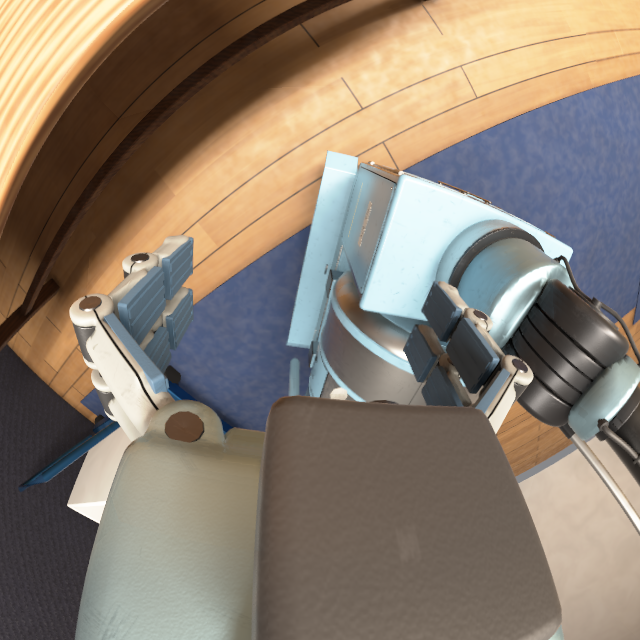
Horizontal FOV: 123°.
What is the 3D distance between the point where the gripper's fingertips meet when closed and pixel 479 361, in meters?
0.086

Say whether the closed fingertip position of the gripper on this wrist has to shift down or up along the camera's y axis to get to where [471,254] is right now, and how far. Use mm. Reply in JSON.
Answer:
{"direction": "up", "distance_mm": 81}

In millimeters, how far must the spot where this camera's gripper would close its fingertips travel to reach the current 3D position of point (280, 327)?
1101

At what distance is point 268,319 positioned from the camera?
1.212 m

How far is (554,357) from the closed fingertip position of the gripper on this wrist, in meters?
0.264

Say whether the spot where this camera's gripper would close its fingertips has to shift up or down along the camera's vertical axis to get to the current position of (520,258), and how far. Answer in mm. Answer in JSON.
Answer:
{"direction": "up", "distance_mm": 67}

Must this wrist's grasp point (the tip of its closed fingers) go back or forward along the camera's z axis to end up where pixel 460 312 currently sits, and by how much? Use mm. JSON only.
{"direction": "back", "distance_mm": 25}

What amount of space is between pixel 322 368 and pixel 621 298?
81.63 inches

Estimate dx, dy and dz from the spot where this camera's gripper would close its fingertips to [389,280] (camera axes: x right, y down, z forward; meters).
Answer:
(0.113, -0.051, 0.301)

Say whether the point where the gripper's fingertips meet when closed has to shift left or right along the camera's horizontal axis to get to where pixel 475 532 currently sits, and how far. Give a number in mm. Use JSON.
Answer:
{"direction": "right", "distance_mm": 21}

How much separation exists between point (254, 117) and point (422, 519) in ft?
3.400

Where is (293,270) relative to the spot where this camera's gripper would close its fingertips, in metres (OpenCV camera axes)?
(-0.094, -0.173, 0.944)

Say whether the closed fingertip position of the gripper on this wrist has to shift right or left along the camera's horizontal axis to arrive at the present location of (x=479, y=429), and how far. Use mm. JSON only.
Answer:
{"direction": "right", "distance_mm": 26}

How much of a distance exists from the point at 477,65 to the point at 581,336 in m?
1.049

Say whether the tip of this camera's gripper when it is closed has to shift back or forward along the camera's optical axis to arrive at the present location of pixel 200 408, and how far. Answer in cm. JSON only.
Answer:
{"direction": "back", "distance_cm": 9.5}

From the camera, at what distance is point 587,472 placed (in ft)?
7.439

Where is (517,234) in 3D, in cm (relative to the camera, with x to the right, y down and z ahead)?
(28.8, -12.5, 35.6)

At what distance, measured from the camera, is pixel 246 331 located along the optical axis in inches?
48.90

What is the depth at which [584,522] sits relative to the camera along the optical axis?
1.881 metres

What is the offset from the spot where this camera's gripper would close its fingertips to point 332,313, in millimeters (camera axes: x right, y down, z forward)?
(31, -3, 470)
